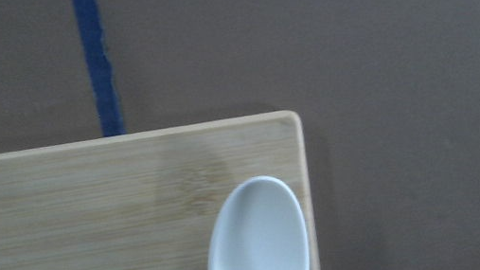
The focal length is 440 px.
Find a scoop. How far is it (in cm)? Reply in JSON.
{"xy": [259, 250], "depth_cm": 15.0}
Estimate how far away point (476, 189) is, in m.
0.20
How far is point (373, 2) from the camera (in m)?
0.19
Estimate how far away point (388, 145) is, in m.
0.19
